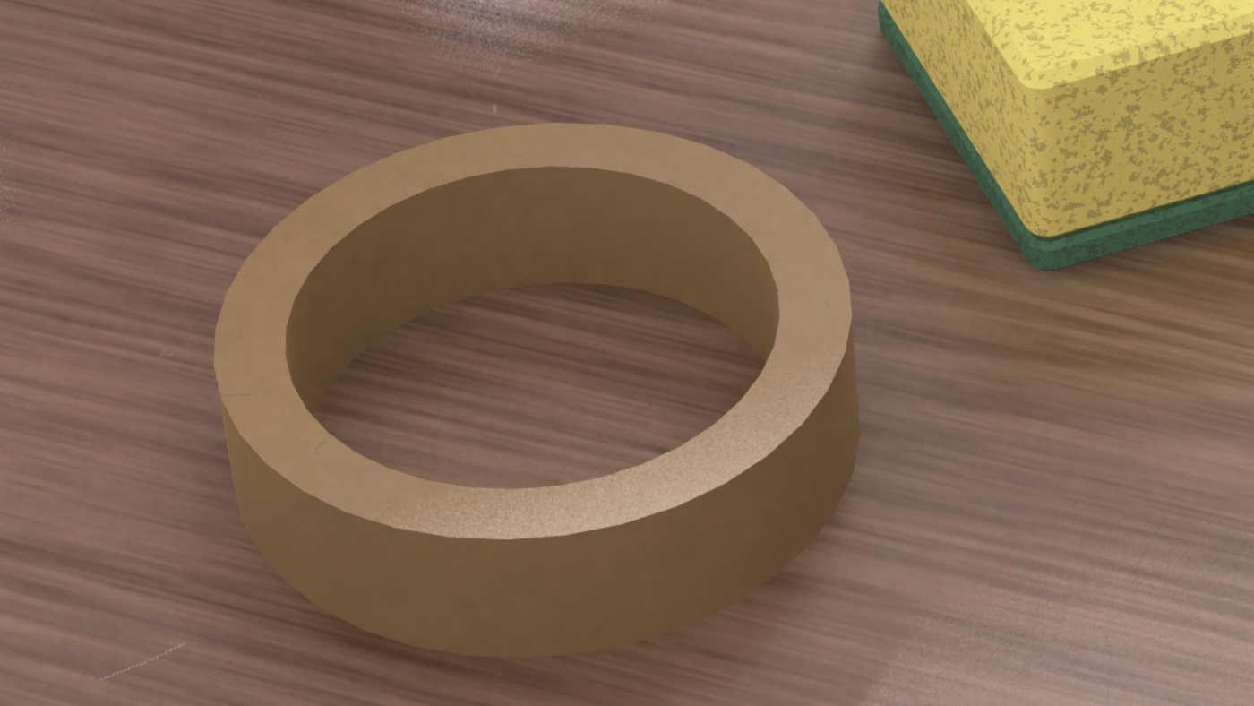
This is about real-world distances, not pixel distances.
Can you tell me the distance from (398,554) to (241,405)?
0.126 feet

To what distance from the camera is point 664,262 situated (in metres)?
0.944

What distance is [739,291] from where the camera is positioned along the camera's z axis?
3.062 feet

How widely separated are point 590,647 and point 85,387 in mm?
105

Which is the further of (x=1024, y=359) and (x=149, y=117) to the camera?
(x=149, y=117)

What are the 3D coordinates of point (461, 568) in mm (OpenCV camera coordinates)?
(-24, 32, 877)

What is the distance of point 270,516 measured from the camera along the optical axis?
0.898 metres

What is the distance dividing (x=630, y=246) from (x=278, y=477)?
0.085m

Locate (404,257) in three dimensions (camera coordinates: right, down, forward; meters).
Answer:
(-0.035, -0.015, 0.941)

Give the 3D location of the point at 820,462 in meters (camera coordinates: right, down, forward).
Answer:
(0.029, 0.017, 0.896)

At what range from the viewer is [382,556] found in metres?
0.882

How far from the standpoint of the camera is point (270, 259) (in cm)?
92.6

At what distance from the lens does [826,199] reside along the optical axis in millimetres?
964

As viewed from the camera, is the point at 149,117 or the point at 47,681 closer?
the point at 47,681

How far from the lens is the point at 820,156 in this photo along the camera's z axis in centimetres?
97.3

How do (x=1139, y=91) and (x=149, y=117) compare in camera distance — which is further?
(x=149, y=117)

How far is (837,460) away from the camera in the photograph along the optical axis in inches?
35.55

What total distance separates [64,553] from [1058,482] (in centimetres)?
15.3

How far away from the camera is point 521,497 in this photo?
87.9cm

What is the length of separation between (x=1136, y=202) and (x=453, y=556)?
5.35 inches

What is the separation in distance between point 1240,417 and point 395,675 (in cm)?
13.8
